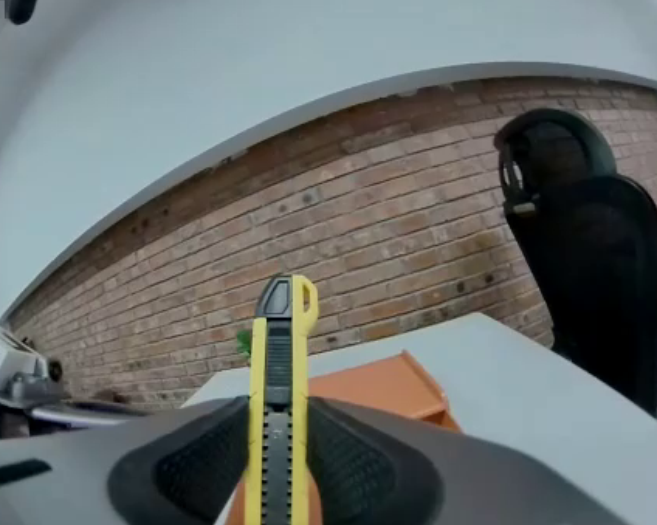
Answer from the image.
the surface at (481, 237) camera depth (cm)	73
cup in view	NO
the surface at (467, 194) z distance from camera (cm)	73
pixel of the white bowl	not visible
farther from lens, the surface at (388, 175) or the utility knife seen at (278, 431)	surface at (388, 175)
